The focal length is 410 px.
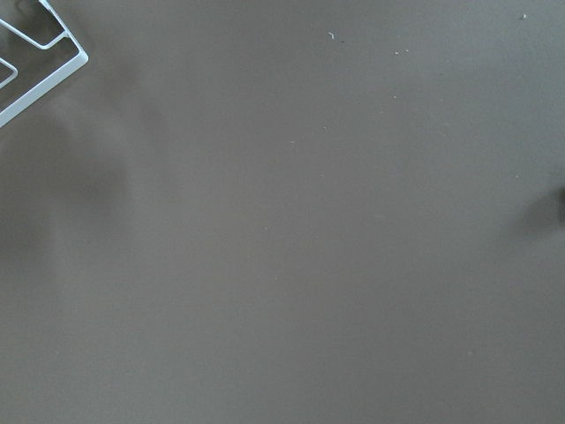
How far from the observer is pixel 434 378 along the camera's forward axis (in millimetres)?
341

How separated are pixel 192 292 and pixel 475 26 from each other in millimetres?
349

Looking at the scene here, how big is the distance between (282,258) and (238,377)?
107 millimetres

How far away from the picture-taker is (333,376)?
34.4 cm

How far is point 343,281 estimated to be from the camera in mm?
352

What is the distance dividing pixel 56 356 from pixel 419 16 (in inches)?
17.44

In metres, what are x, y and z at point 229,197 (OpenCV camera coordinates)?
(-0.047, -0.015, 0.363)

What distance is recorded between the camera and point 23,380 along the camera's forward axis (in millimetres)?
352

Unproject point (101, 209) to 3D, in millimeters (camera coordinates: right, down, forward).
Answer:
(-161, -4, 366)

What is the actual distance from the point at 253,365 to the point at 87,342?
14.5cm

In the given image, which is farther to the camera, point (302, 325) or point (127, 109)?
point (127, 109)

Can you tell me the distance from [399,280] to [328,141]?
135 mm

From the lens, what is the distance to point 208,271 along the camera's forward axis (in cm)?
35.7

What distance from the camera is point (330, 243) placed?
0.356 m

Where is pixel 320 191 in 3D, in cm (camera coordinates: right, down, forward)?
(3.3, -2.0, 36.1)

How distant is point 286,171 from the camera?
0.364 meters

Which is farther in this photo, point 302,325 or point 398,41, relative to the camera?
point 398,41

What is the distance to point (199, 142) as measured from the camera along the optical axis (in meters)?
0.370

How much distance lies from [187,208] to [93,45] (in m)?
0.180

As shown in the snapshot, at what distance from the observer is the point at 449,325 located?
34.6cm
